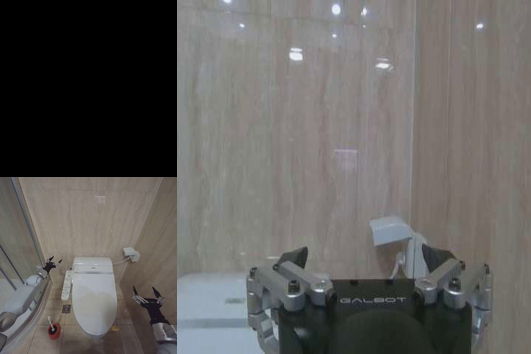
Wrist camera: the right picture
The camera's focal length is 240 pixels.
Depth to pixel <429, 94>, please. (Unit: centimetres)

63.6 cm.

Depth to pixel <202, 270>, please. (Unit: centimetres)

69.9 cm.

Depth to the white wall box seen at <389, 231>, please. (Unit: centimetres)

61.0 cm.

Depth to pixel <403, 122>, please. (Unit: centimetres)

76.3 cm.

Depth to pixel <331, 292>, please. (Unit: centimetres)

12.4 cm.

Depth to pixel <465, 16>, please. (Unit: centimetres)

46.9 cm.

